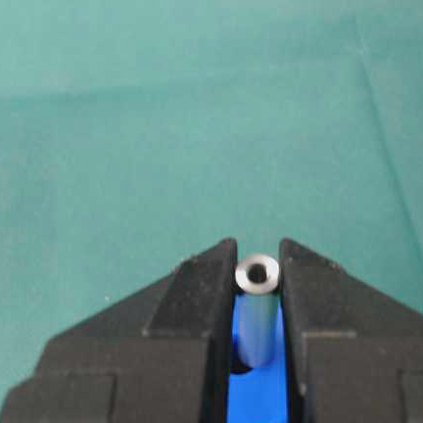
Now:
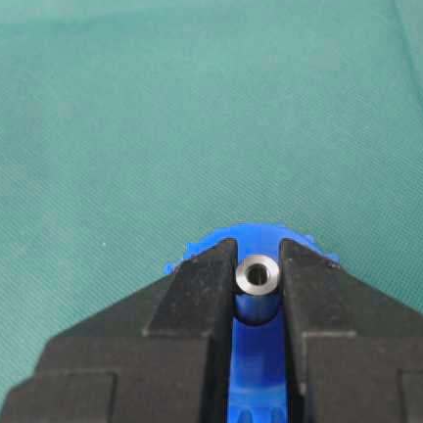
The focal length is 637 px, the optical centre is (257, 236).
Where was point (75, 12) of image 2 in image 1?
[80, 85]
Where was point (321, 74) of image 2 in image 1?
[301, 141]
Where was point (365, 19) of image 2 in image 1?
[340, 90]
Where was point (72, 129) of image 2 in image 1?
[78, 194]
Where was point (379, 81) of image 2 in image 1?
[352, 147]
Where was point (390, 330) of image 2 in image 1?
on the gripper
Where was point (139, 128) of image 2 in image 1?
[138, 192]
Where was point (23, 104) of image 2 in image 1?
[34, 170]
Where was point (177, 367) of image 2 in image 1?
on the gripper
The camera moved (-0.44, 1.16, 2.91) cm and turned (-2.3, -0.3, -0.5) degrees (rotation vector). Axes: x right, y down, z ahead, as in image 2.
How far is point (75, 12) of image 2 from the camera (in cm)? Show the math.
Match in image 1: (80, 85)
Lens distortion: small
With the camera's turn undone = (80, 85) rotated by (2.3, 0.3, 0.5) degrees = (83, 56)
Shift in y = 56 − 12 = 44 px
Pixels from centre = 56 − 236 = -180 px
Depth = (focal length × move down − pixels from centre × move ahead) ÷ shift = (637 × 1.16 − (-180) × 2.91) ÷ 44 = (738.92 − (-523.8)) ÷ 44 = 1262.72 ÷ 44 = 28.7 cm
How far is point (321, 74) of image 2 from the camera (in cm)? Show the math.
Match in image 1: (301, 141)
Lens distortion: small
With the camera's turn undone = (301, 141) rotated by (2.3, 0.3, 0.5) degrees = (306, 115)
Shift in y = 115 − 74 = 41 px
Pixels from centre = 115 − 236 = -121 px
Depth = (focal length × move down − pixels from centre × move ahead) ÷ shift = (637 × 1.16 − (-121) × 2.91) ÷ 41 = (738.92 − (-352.11)) ÷ 41 = 1091.03 ÷ 41 = 26.6 cm
